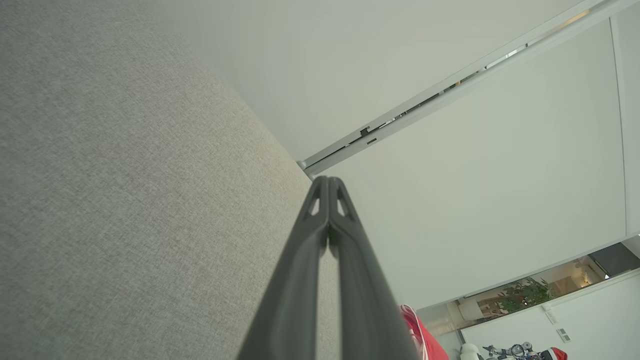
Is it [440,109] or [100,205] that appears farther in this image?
[440,109]

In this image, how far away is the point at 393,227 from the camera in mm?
1015

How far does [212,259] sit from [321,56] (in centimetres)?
65.0

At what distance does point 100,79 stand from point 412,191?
913 millimetres

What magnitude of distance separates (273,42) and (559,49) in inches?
31.68

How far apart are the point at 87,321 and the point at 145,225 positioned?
67 mm

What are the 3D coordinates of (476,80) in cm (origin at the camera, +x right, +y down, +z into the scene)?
(45.1, -26.3, 68.9)

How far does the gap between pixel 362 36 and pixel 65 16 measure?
2.081ft

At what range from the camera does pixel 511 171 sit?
0.851 metres

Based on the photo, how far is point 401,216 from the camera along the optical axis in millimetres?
982

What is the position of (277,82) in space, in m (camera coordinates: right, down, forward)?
(-0.130, -0.274, 0.749)

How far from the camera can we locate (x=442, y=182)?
0.893m

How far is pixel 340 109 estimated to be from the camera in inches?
30.91

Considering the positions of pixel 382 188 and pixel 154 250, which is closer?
pixel 154 250

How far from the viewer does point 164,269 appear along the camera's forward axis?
0.586 feet

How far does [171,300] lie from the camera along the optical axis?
0.569 ft

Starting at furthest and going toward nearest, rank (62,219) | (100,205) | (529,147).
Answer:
(529,147)
(100,205)
(62,219)

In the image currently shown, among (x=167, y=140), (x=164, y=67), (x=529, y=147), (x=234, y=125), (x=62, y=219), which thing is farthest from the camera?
(x=529, y=147)

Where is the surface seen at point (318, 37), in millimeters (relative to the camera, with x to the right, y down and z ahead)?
(-4, -377, 681)

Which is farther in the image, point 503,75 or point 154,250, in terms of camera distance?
point 503,75

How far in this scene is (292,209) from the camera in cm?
37.2

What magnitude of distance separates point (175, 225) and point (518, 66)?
911 mm

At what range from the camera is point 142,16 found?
0.948ft
